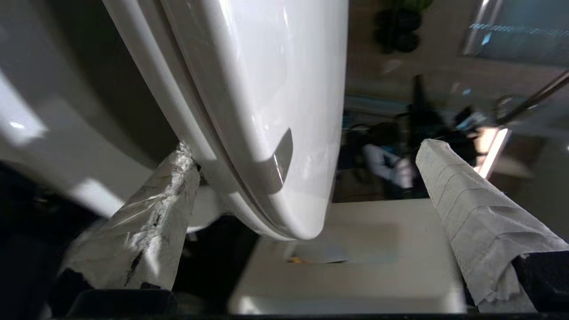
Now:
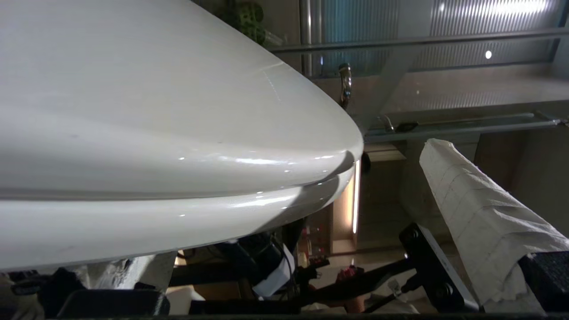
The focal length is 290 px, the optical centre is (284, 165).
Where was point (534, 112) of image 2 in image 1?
out of view
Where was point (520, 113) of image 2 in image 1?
out of view
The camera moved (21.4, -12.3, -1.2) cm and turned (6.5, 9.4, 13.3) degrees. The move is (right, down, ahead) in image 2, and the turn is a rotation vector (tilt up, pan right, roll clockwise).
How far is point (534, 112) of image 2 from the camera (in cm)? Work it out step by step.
Match in image 1: out of view, so can't triangulate
Estimated depth: about 122.4 cm
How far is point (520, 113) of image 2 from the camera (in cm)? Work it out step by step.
Match in image 1: out of view, so can't triangulate
Estimated depth: about 122.9 cm
